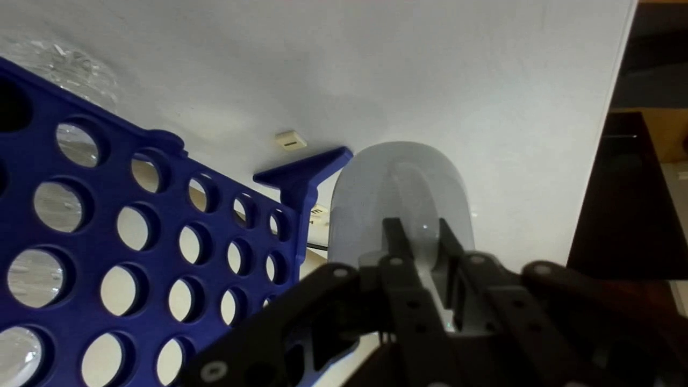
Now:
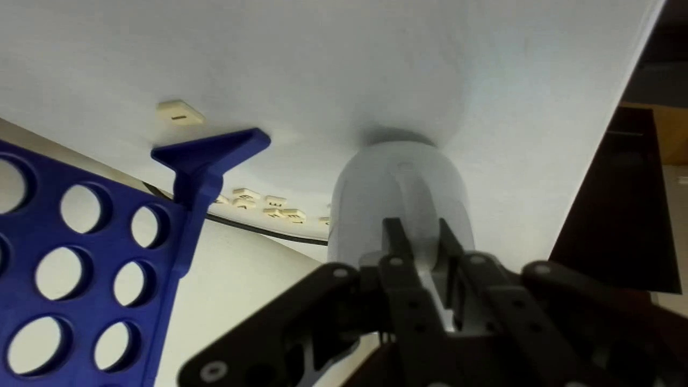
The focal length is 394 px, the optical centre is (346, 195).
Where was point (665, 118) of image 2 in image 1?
[655, 119]
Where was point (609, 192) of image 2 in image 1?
[614, 191]
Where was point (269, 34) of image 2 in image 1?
[375, 76]
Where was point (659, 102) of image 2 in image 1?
[646, 105]
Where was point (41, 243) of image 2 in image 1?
[226, 235]
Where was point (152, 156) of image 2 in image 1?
[255, 180]
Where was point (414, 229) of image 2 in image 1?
moved
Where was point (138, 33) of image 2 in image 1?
[284, 85]
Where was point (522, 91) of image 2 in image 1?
[546, 96]
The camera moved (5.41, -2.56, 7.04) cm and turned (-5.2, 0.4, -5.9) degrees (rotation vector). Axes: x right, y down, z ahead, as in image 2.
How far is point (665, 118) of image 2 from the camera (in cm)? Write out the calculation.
In image 1: (655, 119)
Lens distortion: small
Corrected for the turn = (655, 119) rotated by (5.2, -0.4, 5.9) degrees = (664, 115)
Disparity in y = 115 - 118 = -3 px, too small to triangulate
Estimated depth ≈ 131.1 cm
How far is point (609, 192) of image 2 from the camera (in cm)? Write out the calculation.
In image 1: (614, 191)
Lens distortion: small
Corrected for the turn = (614, 191) rotated by (5.2, -0.4, 5.9) degrees = (611, 183)
Disparity in y = 183 - 192 = -9 px, too small to triangulate
Estimated depth ≈ 106.0 cm
